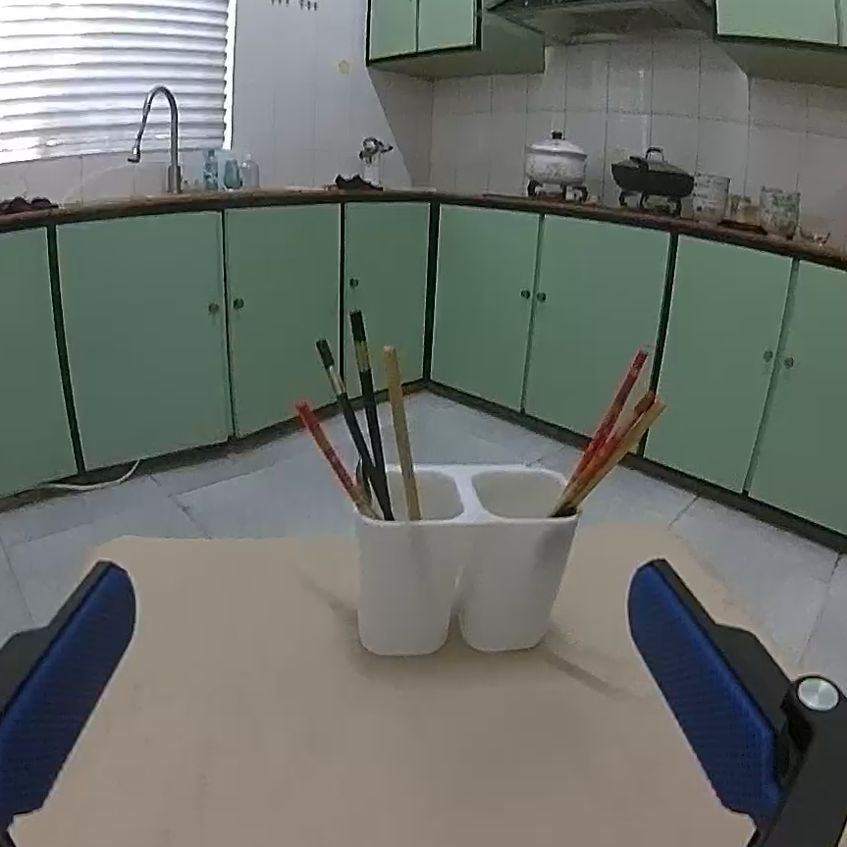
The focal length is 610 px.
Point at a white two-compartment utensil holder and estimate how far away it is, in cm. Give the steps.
Position in the image: (485, 555)
Endpoints: (359, 561), (567, 557)
Apparent size = √((567 − 359)² + (561 − 557)²) = 208 px
True size ≈ 13.9 cm
Depth = focal length × true size ÷ apparent size = 610 × 13.9 ÷ 208 = 40.8 cm
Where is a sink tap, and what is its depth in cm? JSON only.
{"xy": [174, 174], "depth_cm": 188.1}
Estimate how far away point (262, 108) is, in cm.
215.5
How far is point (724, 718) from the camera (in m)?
0.075
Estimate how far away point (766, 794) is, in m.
0.060
